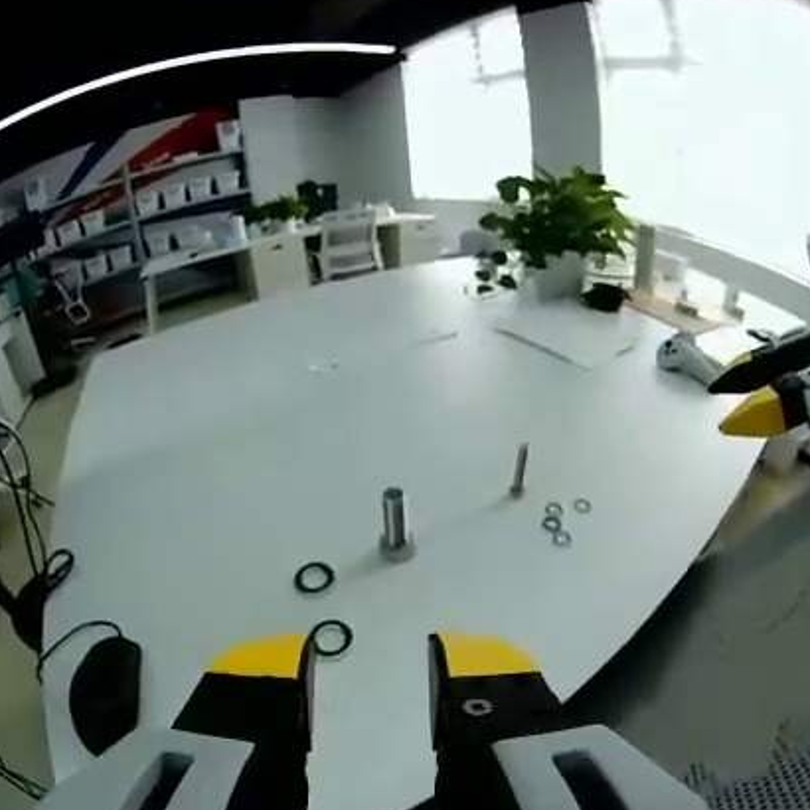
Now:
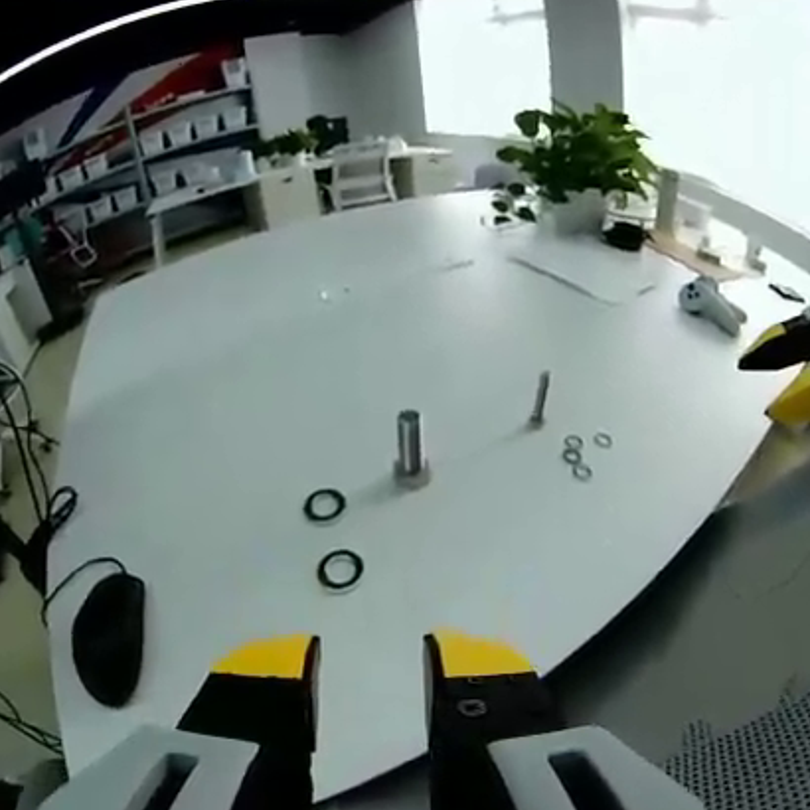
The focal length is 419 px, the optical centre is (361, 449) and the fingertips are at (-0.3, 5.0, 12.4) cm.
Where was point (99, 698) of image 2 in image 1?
[96, 751]
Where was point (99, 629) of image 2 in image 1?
[98, 692]
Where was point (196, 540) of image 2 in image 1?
[190, 608]
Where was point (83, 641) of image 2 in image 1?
[81, 699]
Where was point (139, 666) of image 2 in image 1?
[135, 724]
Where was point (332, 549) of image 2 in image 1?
[322, 619]
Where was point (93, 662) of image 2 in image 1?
[91, 721]
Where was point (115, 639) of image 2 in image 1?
[113, 700]
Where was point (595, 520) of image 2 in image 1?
[576, 581]
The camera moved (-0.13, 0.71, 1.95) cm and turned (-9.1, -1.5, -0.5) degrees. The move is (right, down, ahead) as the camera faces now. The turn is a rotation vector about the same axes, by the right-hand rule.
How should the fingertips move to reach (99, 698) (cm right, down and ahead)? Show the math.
Match in image 1: (96, 751)
Lens distortion: too large to triangulate
Estimated depth: about 22.8 cm
Right of the camera: about -19.8 cm
Down from the camera: about 18.9 cm
From the fingertips = (right, down, depth) - fingertips = (-19.8, 18.9, 22.8) - (-0.3, 5.0, 12.4) = (-19.5, 13.9, 10.4) cm
Between the fingers? no
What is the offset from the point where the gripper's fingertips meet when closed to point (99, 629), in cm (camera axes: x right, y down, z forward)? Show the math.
Match in image 1: (98, 692)
Lens distortion: too large to triangulate
Estimated depth: about 25.5 cm
Right of the camera: about -20.2 cm
Down from the camera: about 13.9 cm
From the fingertips = (right, down, depth) - fingertips = (-20.2, 13.9, 25.5) - (-0.3, 5.0, 12.4) = (-19.9, 8.9, 13.1) cm
Between the fingers? no
